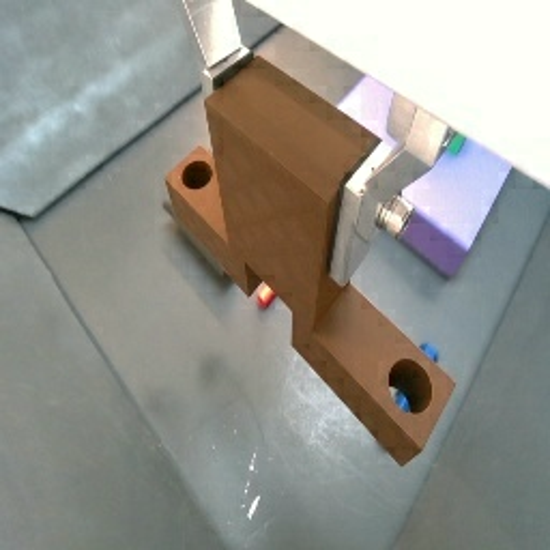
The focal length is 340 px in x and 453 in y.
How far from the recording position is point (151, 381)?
0.387 m

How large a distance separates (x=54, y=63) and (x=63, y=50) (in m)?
0.020

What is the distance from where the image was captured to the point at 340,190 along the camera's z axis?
0.336 feet

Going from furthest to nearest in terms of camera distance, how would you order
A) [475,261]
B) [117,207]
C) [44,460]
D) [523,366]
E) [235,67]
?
[117,207], [475,261], [523,366], [44,460], [235,67]

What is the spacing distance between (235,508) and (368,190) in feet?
1.025

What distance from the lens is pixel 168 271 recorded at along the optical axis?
446 millimetres

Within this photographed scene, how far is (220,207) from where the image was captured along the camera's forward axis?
195 millimetres

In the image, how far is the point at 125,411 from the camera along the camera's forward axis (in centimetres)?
35.7

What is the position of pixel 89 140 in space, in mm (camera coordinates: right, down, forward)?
(-276, -155, 511)

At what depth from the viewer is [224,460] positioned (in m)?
0.353

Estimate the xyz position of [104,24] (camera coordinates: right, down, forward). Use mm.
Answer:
(-254, -289, 512)

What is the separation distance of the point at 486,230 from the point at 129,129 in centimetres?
55.3

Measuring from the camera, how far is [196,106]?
22.79 inches

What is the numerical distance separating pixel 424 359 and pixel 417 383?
13mm

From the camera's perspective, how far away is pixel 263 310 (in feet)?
1.386

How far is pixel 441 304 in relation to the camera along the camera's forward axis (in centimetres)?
42.5

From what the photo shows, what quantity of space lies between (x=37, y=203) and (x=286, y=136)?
1.654ft

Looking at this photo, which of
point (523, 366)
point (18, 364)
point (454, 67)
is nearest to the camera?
point (454, 67)

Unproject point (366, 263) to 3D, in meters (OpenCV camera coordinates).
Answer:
(0.131, -0.012, 0.450)

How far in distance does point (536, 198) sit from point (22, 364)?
676mm

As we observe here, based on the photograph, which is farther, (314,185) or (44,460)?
(44,460)

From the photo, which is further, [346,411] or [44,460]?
[346,411]

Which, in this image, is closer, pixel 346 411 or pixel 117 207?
pixel 346 411
